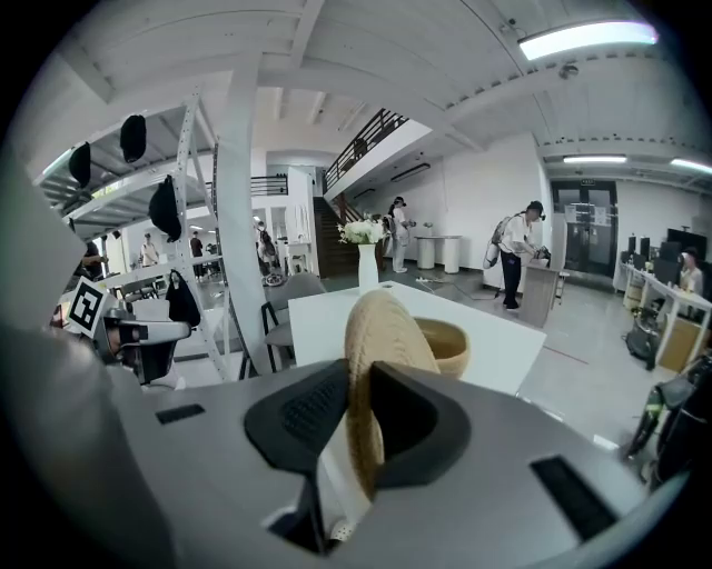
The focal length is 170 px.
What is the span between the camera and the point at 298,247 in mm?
3088

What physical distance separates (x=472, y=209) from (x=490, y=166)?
86.2 cm

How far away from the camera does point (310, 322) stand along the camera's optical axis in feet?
1.756

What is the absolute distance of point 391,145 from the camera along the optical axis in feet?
8.786

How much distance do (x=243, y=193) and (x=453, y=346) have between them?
4.569 feet

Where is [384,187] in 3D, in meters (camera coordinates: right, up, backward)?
(0.709, 2.804, -4.601)

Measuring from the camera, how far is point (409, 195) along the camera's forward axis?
389.1 cm

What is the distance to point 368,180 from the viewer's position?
4.379m

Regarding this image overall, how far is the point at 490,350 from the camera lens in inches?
12.67

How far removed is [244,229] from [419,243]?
3325 millimetres

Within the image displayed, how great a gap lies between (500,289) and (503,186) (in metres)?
1.790

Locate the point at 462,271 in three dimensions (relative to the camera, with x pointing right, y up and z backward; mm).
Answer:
(2096, 193, -3153)

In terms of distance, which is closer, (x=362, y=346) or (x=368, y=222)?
(x=362, y=346)

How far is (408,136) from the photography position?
7.429ft

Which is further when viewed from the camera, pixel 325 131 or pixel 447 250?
pixel 325 131

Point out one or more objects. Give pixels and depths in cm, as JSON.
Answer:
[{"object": "lid", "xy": [376, 345], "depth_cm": 11.5}]

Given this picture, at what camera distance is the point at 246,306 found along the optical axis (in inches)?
43.10

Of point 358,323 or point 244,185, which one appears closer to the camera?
point 358,323
